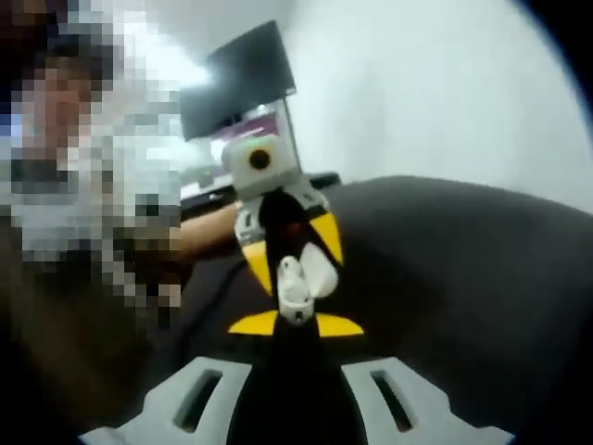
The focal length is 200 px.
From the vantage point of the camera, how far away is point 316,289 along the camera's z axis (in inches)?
4.85

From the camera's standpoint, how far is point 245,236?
0.180 m

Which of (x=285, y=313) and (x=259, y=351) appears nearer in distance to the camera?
(x=259, y=351)

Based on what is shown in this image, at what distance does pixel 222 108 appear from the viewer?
72.9 cm

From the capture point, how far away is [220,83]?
0.661 metres

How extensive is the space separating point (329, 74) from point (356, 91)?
26.6cm

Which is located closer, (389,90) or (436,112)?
(436,112)

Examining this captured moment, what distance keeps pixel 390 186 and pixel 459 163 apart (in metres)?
0.243

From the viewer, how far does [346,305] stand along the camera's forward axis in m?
0.134

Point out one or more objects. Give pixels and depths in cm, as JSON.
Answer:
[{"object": "case", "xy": [302, 281], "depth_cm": 12.8}]

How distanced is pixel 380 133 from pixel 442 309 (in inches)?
32.42

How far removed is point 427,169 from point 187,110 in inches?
45.06

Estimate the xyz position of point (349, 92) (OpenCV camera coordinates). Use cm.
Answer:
(26.3, -65.5, 78.8)

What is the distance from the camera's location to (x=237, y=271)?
22.8 cm

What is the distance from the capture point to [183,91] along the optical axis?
2.438 ft

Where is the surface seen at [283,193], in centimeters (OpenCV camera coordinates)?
(-1.6, -3.5, 22.0)

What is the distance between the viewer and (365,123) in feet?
2.625

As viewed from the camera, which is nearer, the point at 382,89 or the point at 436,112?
the point at 436,112
